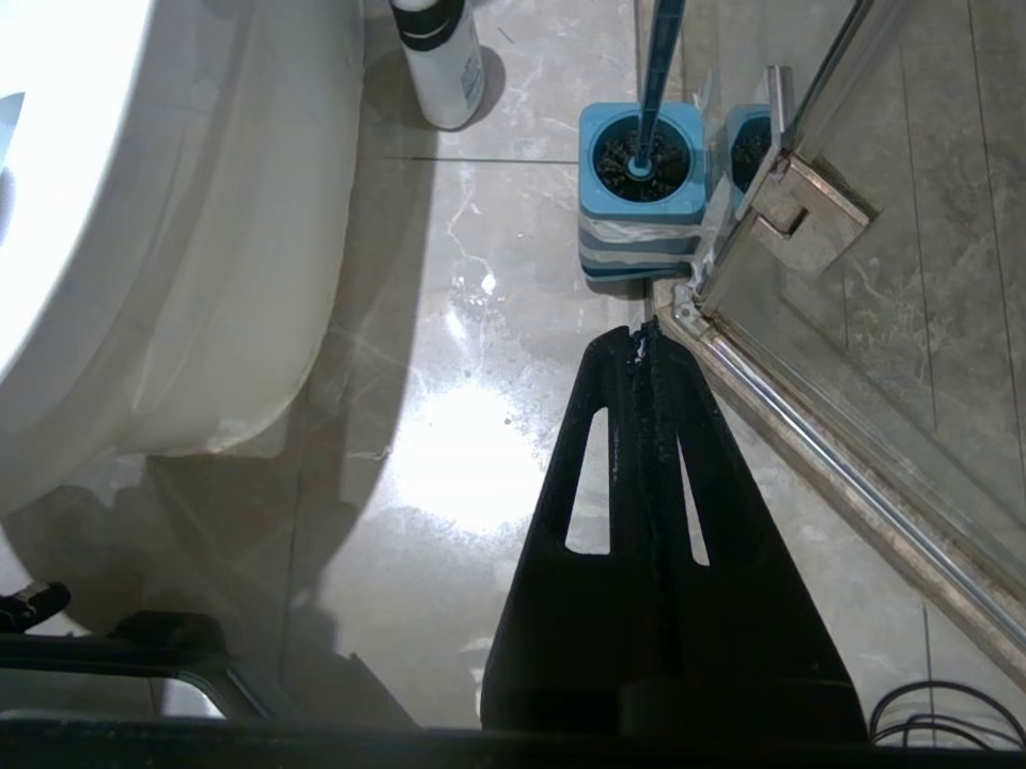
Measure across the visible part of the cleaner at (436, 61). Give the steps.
Real size ≈ 6.4 cm
Edges: (409, 68), (480, 51)
Size in the image = √((480 − 409)² + (68 − 51)²) = 73 px
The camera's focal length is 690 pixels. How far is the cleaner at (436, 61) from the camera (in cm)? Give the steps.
Depth = focal length × real size / size in the image = 690 × 6.4 / 73 = 60.5 cm
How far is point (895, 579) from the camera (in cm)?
56.6
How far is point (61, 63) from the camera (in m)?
0.25
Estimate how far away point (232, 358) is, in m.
0.48
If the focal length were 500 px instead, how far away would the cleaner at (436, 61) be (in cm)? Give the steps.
Depth = focal length × real size / size in the image = 500 × 6.4 / 73 = 43.8 cm
